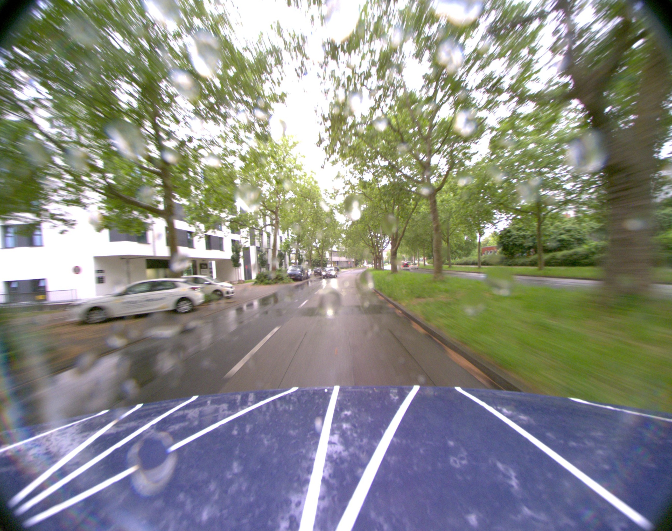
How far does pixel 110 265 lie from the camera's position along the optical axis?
22468mm

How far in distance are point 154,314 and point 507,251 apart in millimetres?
46895

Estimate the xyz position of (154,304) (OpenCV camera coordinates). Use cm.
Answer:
(-692, 138, 892)

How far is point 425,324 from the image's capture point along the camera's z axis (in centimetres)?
569

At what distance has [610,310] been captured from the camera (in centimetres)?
439

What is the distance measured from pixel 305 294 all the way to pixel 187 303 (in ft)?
23.5

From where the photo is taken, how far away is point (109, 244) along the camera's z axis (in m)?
21.1

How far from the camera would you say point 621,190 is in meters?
4.21

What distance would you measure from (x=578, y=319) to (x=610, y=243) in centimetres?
158

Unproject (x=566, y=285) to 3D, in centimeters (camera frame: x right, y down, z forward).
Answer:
(1672, 126, 1725)

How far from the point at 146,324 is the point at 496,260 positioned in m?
48.6

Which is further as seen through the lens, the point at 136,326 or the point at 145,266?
the point at 145,266

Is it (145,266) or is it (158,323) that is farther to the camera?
(145,266)

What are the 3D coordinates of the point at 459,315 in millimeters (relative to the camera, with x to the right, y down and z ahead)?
(3396, 1321, 6560)

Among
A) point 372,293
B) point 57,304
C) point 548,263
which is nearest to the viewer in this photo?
point 372,293

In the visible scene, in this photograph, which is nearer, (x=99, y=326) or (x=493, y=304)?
(x=493, y=304)

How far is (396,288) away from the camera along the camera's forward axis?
14270 mm

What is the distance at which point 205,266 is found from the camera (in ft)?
116

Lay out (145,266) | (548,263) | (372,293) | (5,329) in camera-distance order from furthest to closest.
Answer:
(548,263), (145,266), (372,293), (5,329)

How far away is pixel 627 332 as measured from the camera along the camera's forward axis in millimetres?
4023

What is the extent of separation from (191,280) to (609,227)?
1608cm

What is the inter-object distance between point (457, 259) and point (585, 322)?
7321cm

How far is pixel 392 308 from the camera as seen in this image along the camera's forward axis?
942 centimetres
